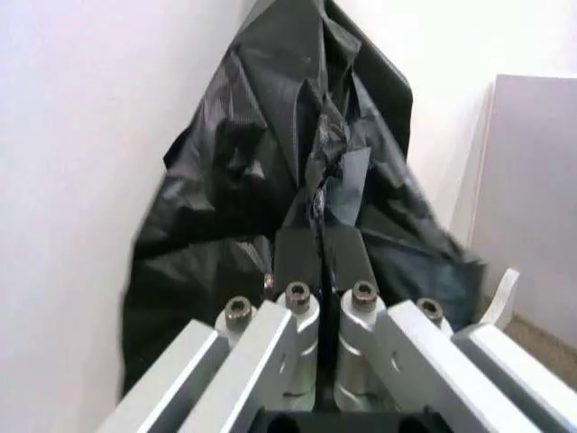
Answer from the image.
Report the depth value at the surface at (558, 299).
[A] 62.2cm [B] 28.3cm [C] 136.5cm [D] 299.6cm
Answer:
[A] 62.2cm
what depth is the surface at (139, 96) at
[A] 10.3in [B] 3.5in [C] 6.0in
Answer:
[A] 10.3in
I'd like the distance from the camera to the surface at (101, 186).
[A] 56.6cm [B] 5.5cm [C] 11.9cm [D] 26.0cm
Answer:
[D] 26.0cm
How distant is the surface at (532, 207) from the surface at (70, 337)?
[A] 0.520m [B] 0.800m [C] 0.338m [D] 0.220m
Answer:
[B] 0.800m
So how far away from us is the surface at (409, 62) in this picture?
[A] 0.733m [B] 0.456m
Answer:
[B] 0.456m
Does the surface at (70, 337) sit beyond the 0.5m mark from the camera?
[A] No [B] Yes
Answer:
[A] No
